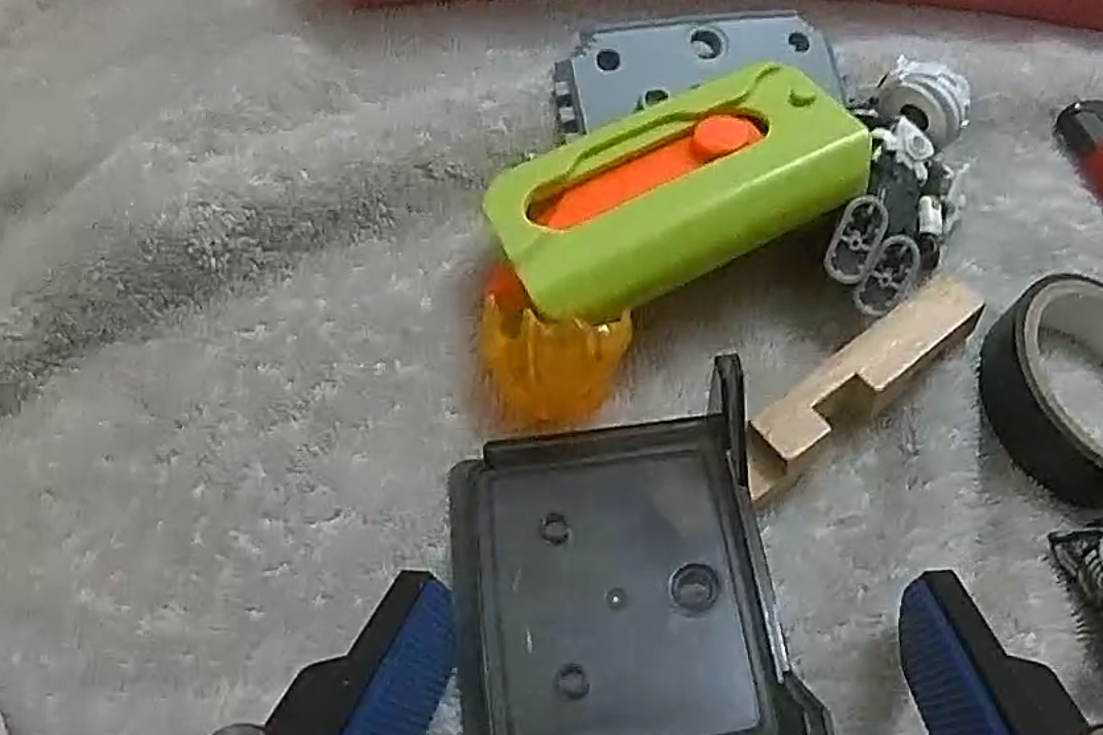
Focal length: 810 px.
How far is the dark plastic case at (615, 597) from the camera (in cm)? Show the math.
Actual size ≈ 4.8 cm
Opposite edges: (458, 639), (764, 558)
Size in pixels = sqrt((764 - 458)^2 + (639 - 558)^2) = 317 px
Depth = focal length * actual size / size in pixels = 810 * 4.8 / 317 = 12.3 cm
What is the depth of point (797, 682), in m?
0.113
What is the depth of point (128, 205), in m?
0.131
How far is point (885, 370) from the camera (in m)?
0.142
